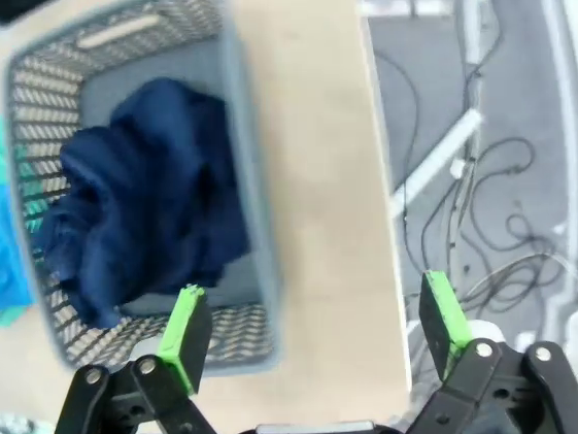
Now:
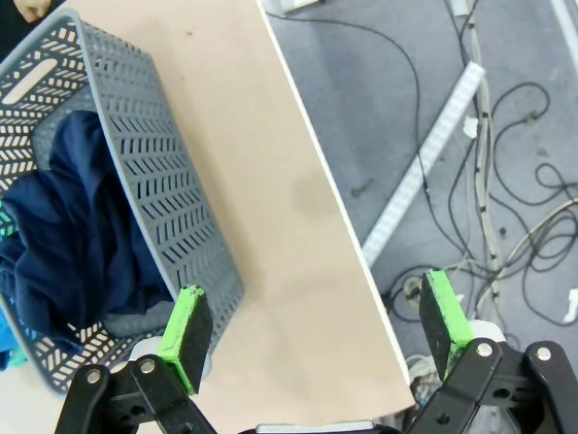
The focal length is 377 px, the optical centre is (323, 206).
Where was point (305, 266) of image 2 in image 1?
[348, 273]
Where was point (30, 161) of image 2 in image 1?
[76, 113]
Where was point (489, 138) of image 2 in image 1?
[472, 182]
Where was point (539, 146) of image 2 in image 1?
[515, 198]
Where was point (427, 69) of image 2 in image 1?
[429, 106]
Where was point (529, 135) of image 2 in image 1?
[508, 186]
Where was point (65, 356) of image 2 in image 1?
[80, 329]
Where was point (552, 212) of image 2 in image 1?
[515, 260]
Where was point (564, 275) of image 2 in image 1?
[515, 319]
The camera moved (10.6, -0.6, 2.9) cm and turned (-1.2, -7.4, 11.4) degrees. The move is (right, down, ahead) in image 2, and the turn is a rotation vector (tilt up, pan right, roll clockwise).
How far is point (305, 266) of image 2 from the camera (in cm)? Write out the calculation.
Same point in image 1: (348, 273)
Lens distortion: small
Corrected for the turn = (348, 273) rotated by (1.2, 7.4, -11.4) degrees = (409, 255)
Parallax in x = 409 - 305 = 104 px
Pixels from centre = 409 - 323 = 86 px
Depth = (focal length · move right - pixels from centre · move ahead) / parallax = (377 · 10.6 - 86 · 2.9) / 104 = (3996.2 - 249.4) / 104 = 3746.8 / 104 = 36.0 cm
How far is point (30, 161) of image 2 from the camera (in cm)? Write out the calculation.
Same point in image 1: (76, 113)
Lens distortion: too large to triangulate
Depth ≈ 35.1 cm
